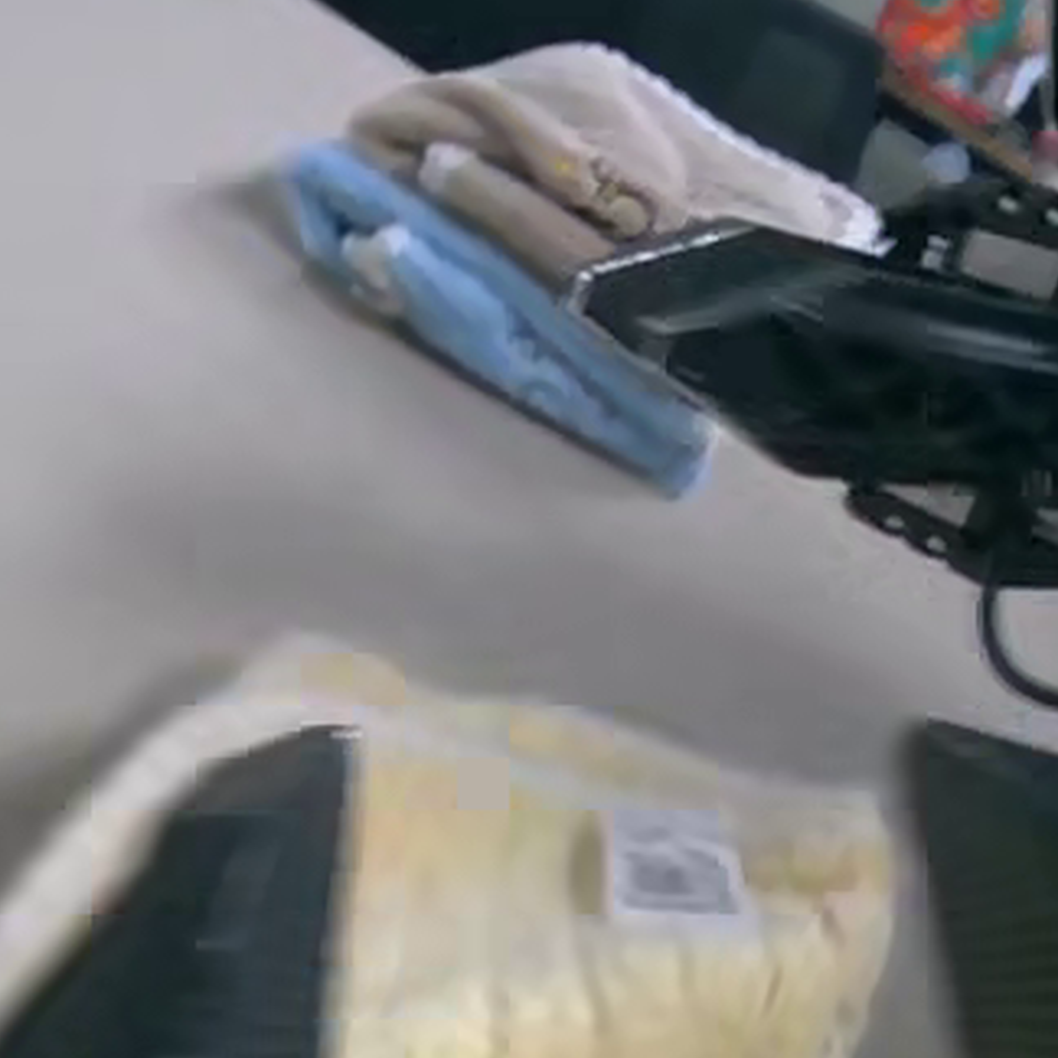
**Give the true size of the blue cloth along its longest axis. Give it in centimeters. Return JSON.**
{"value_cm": 16.9}

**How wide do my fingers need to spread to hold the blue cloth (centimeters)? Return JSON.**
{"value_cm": 3.5}

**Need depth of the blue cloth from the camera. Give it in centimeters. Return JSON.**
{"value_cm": 40.9}

